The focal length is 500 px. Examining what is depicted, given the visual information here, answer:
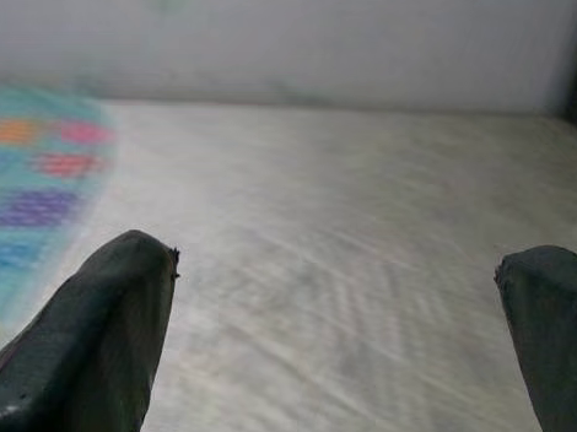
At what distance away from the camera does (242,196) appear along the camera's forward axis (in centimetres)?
93.1

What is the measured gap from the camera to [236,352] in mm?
597

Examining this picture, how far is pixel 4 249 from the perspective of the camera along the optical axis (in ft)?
2.477

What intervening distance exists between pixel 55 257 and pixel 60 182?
0.802 ft

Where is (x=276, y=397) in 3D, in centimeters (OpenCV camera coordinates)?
(-1.3, 19.9, 54.3)

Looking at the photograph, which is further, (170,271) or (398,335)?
(398,335)

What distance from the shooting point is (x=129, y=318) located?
77 mm

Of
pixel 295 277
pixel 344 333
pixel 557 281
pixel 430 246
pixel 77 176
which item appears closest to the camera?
pixel 557 281

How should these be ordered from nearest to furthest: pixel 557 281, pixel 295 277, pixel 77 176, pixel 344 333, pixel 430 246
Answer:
pixel 557 281 < pixel 344 333 < pixel 295 277 < pixel 430 246 < pixel 77 176

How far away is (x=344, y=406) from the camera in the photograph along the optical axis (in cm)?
53.5

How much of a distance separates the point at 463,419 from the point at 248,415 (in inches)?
9.11

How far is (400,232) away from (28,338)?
823 millimetres

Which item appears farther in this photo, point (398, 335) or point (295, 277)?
point (295, 277)

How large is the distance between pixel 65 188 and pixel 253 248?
1.273 ft

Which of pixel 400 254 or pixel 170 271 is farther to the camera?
pixel 400 254

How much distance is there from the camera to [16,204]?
86.7 cm

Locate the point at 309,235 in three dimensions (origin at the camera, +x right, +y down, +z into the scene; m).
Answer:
(0.035, 0.032, 0.832)

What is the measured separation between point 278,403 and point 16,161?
0.765 m

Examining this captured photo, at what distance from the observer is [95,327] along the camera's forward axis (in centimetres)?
6.7

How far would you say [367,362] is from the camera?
0.592 meters

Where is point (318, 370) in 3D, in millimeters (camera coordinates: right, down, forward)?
(35, 181, 579)

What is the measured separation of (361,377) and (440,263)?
0.283 m

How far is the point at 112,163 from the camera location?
1.026 m
